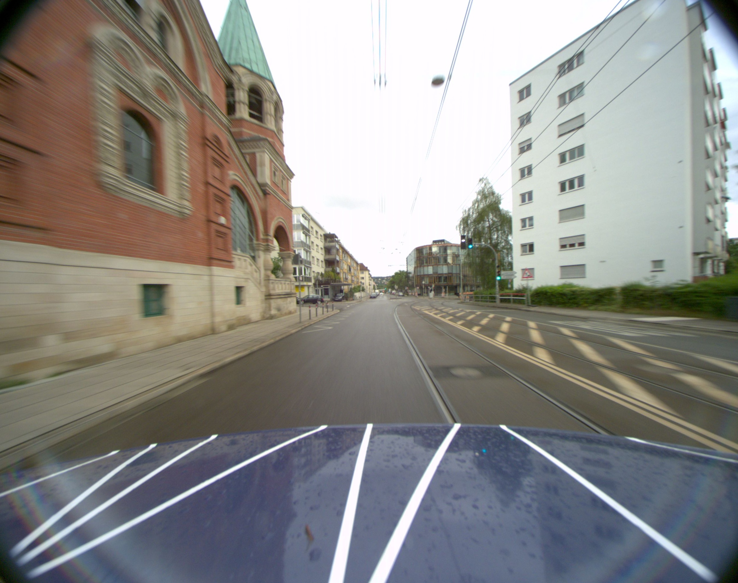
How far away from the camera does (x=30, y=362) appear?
4.78 meters

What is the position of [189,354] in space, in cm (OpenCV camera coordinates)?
(-523, 174, 749)

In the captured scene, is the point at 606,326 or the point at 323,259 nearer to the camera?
the point at 606,326

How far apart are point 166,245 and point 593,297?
21.4 meters

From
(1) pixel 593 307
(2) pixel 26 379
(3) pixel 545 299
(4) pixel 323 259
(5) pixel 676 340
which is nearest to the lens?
(2) pixel 26 379

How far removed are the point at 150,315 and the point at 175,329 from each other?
774mm

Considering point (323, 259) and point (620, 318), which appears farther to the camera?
point (323, 259)

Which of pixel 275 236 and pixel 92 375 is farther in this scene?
pixel 275 236

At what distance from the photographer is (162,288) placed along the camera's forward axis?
310 inches

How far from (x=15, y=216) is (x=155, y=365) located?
12.3 feet

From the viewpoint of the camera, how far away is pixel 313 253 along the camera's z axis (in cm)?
4610

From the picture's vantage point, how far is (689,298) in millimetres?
10884

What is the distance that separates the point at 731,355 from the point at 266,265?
17607mm

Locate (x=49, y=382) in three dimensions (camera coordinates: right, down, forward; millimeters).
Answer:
(-6275, 1729, 5073)

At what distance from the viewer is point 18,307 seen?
4678 mm

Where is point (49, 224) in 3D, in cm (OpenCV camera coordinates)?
(-650, -142, 525)

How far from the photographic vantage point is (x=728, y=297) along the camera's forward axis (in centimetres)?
973

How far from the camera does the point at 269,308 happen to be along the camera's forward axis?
50.0 feet

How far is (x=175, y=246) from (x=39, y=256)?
3607mm

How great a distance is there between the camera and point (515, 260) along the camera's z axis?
95.6ft

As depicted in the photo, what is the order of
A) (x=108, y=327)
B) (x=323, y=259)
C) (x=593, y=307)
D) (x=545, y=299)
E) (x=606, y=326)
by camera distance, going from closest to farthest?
(x=108, y=327)
(x=606, y=326)
(x=593, y=307)
(x=545, y=299)
(x=323, y=259)

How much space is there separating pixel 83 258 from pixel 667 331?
17665 mm

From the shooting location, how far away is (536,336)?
29.7ft
